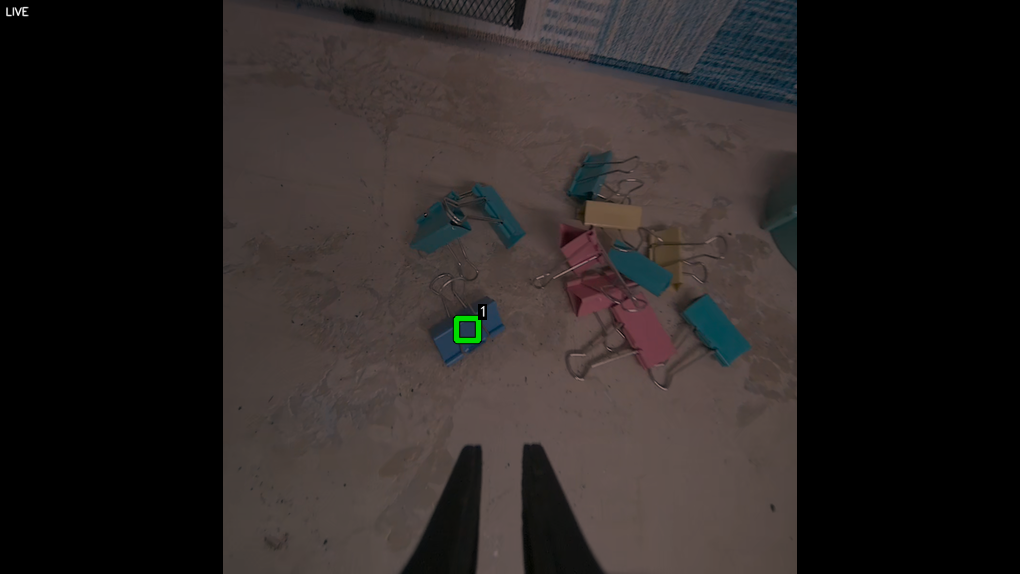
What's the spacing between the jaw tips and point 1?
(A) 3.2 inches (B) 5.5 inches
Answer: (B) 5.5 inches
